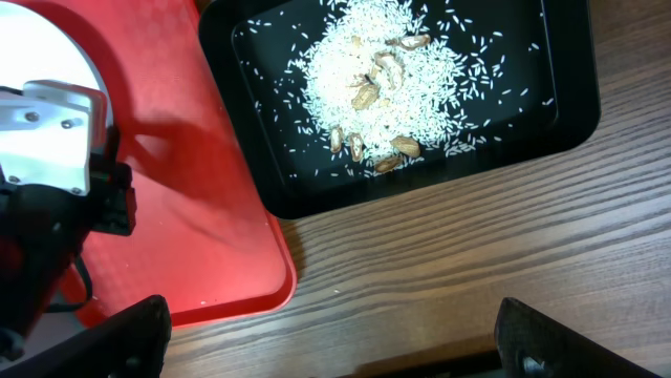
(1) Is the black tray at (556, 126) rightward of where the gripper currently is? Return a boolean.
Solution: True
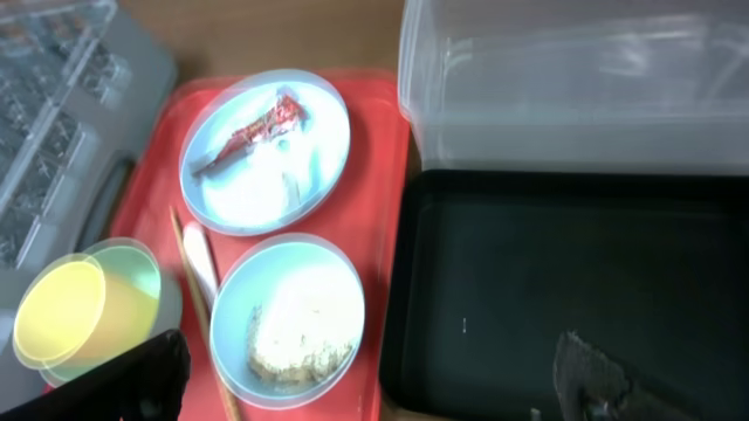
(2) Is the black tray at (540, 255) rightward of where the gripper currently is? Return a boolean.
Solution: True
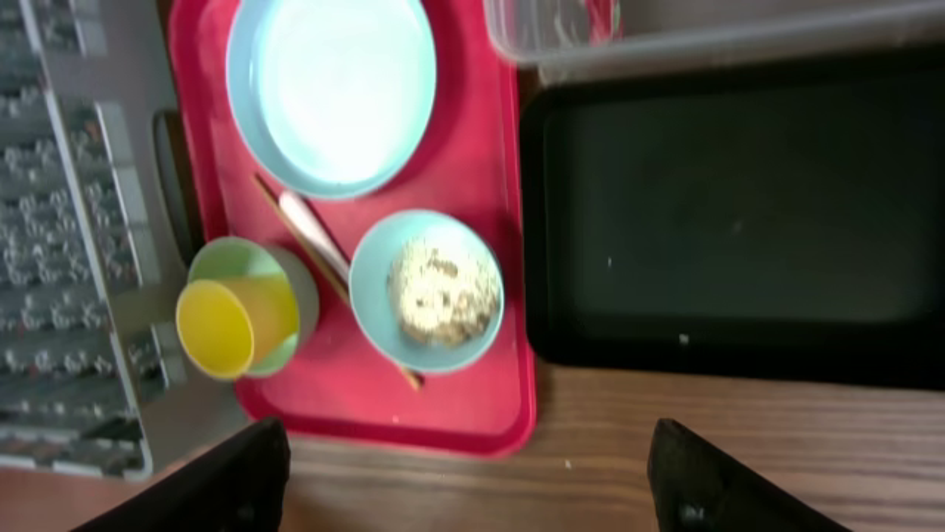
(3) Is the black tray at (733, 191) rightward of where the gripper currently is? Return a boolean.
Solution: True
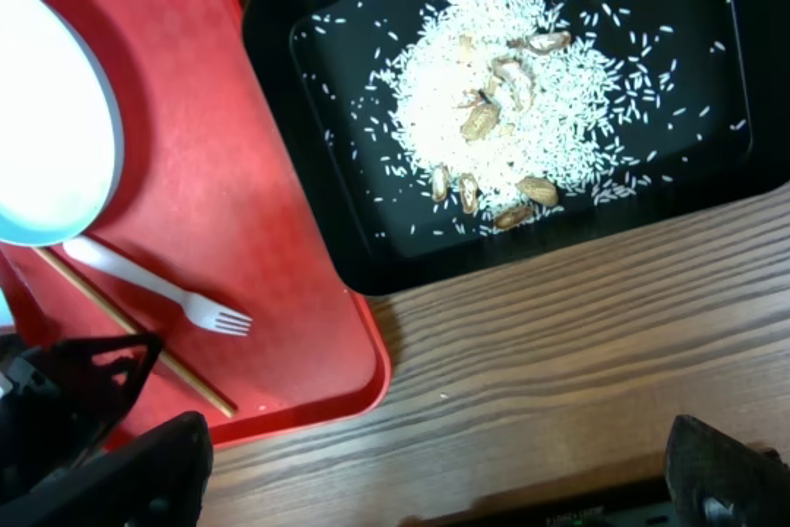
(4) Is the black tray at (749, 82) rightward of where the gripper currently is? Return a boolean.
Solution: True
